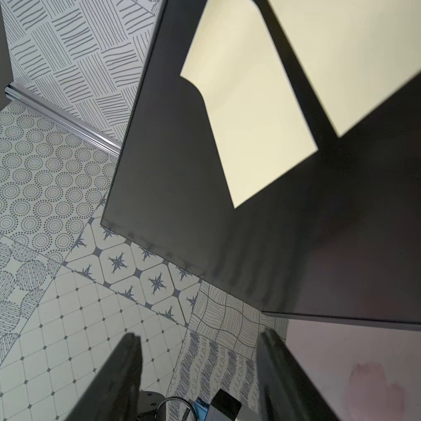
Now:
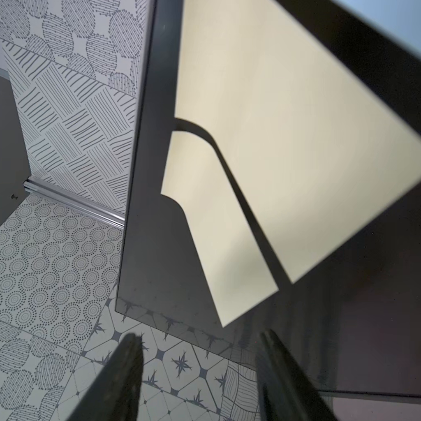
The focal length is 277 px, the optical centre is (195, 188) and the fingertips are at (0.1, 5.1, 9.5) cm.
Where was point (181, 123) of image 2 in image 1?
out of view
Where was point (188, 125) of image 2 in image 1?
out of view
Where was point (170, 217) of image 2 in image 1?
[185, 108]
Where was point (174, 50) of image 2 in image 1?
out of view
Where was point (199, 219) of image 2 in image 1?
[224, 99]
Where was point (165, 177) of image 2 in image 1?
[189, 56]
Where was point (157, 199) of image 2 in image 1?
[173, 87]
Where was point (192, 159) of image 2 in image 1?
[225, 29]
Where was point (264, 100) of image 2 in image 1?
out of view
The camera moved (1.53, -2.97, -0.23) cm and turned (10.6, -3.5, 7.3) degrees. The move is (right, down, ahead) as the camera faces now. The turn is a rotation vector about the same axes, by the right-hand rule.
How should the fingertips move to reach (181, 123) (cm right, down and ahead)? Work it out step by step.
Match in image 1: out of view, so can't triangulate
Estimated depth: about 11.4 cm
Right of the camera: about -0.5 cm
Down from the camera: about -2.5 cm
Offset = (right, down, depth) - fingertips = (-0.5, -2.5, 11.4) - (0.1, 5.1, 9.5) = (-0.6, -7.6, 1.9) cm
Between the fingers? no
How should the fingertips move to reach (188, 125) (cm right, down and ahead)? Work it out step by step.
Match in image 1: out of view, so can't triangulate
Estimated depth: about 11.4 cm
Right of the camera: about -0.3 cm
Down from the camera: about -2.4 cm
Offset = (right, down, depth) - fingertips = (-0.3, -2.4, 11.4) - (0.1, 5.1, 9.5) = (-0.4, -7.5, 1.9) cm
Between the fingers? no
